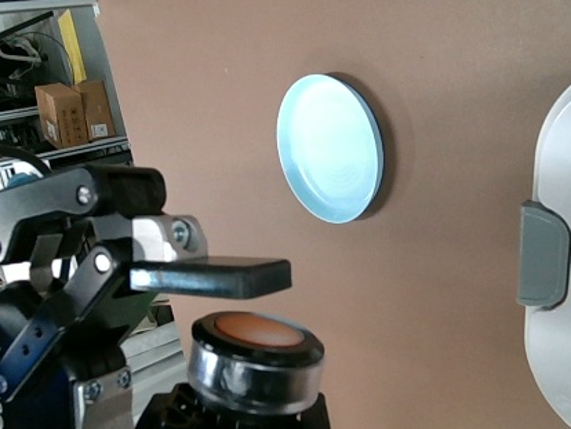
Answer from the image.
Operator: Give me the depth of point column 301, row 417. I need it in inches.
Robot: Approximately 5.5 in.
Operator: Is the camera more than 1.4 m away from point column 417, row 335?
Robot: No
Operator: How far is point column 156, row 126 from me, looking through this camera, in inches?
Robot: Depth: 42.2 in.
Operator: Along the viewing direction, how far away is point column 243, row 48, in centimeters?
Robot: I'd say 76.9 cm.
